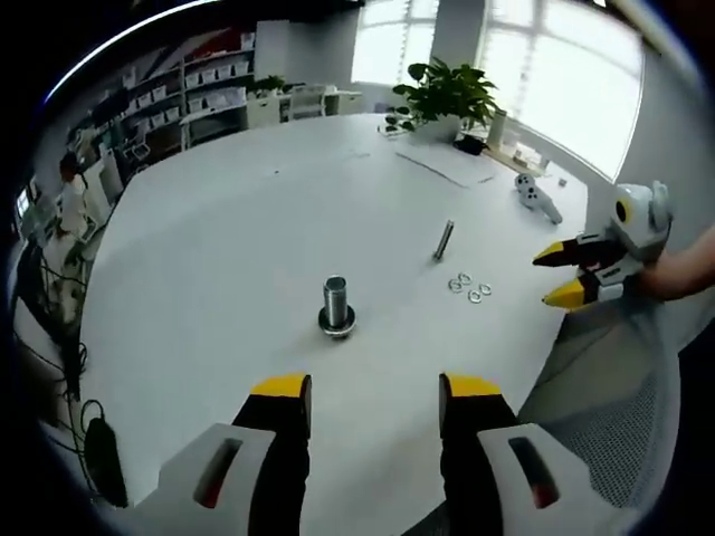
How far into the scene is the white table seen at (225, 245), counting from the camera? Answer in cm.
30.2
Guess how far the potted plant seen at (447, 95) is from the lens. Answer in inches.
26.1
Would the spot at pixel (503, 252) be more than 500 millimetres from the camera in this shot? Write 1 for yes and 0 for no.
0
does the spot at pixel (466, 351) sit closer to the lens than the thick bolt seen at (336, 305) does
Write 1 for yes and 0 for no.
0
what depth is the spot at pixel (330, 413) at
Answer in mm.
176
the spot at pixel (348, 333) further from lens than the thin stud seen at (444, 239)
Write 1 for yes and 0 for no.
0
